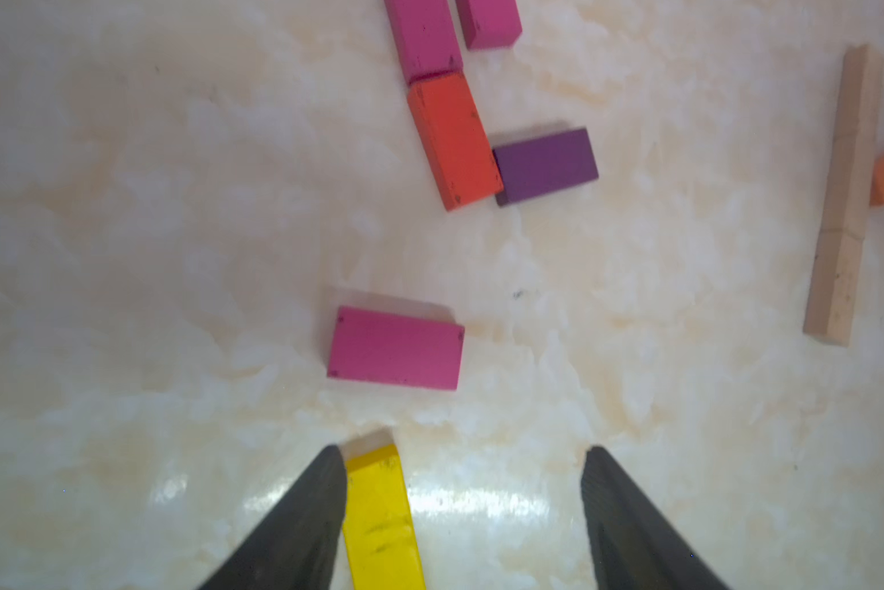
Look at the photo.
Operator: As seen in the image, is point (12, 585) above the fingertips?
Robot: Nope
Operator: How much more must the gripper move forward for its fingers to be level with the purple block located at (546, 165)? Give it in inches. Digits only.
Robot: 6
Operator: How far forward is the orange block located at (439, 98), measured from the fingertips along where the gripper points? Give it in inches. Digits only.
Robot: 6
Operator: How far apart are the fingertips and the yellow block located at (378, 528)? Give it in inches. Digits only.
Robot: 4
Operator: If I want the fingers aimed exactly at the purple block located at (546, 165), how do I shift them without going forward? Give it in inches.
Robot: 2 right, 1 up
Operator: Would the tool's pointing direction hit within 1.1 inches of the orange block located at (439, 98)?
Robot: Nope
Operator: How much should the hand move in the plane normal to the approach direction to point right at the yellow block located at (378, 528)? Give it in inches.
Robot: 1 left, 4 down
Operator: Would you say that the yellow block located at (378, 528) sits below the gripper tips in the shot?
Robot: Yep
